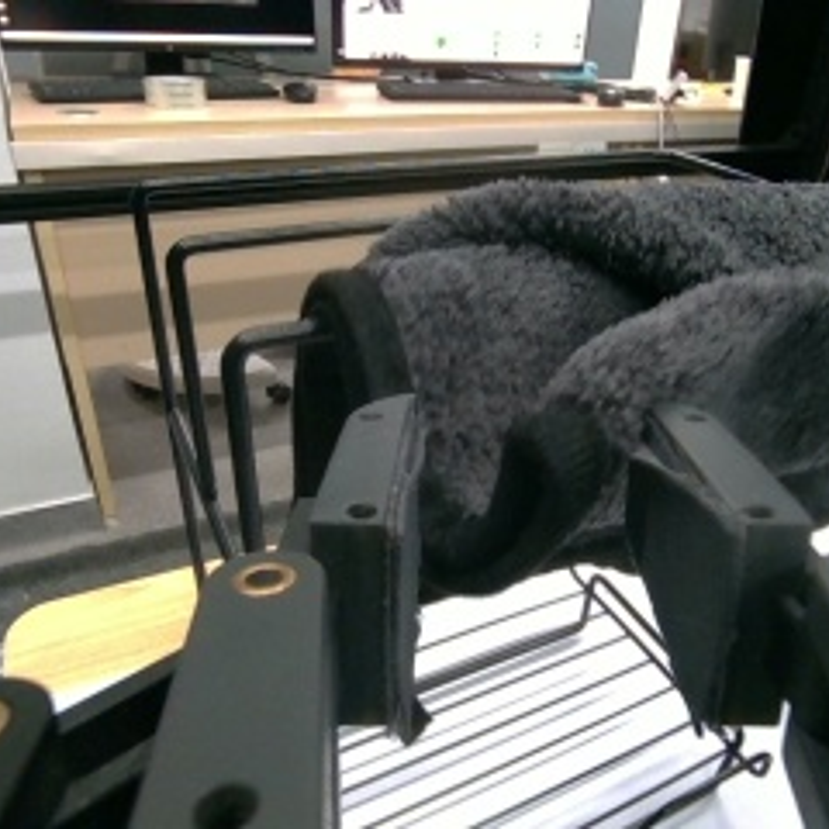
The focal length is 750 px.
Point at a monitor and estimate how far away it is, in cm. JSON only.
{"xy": [412, 43], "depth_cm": 167.9}
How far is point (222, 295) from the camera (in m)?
1.40
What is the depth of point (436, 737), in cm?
36.9
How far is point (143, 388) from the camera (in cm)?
187.4
